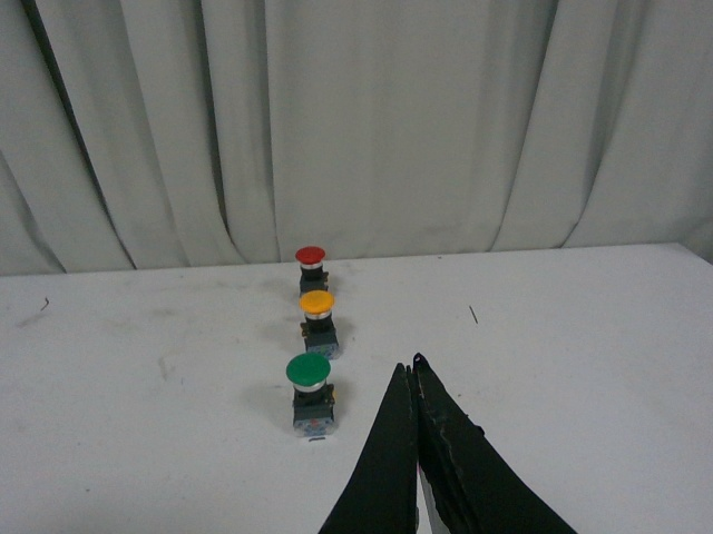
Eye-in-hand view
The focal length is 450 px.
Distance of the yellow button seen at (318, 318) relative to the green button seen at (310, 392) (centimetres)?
They're about 10.5 centimetres apart.
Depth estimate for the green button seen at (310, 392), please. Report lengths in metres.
Somewhere near 0.380 metres.
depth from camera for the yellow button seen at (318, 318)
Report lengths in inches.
Around 18.5 inches.
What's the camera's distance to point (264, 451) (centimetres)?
The depth is 39.8 centimetres.
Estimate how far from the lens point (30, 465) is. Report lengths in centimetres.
Maybe 39.3 centimetres.
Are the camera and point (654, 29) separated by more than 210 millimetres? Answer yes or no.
Yes.
